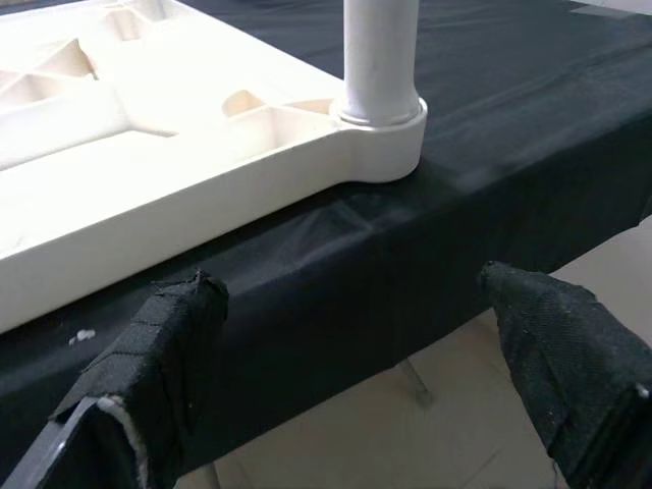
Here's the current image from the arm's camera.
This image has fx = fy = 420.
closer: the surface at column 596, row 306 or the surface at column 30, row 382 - the surface at column 596, row 306
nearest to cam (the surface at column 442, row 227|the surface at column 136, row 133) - the surface at column 442, row 227
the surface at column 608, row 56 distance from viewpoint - 36.9 cm
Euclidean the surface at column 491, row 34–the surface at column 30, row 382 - 48.5 cm
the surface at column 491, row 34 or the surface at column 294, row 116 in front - the surface at column 294, row 116
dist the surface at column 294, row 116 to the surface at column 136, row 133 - 13.0 cm
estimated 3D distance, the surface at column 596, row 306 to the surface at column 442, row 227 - 15.0 cm
